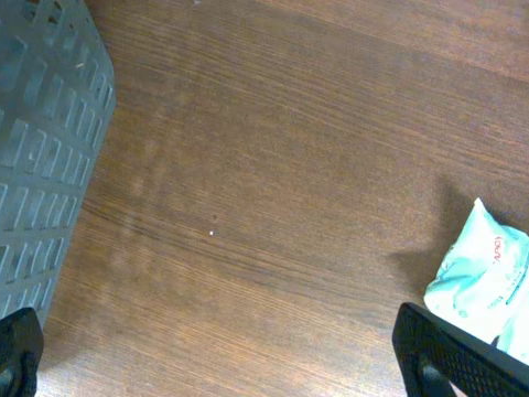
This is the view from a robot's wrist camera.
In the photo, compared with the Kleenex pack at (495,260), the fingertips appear lower.
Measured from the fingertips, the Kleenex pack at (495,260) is 31.1 cm away.
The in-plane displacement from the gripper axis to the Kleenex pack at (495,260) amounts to 23.2 cm to the right and 10.6 cm down.
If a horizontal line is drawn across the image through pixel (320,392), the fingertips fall above it.
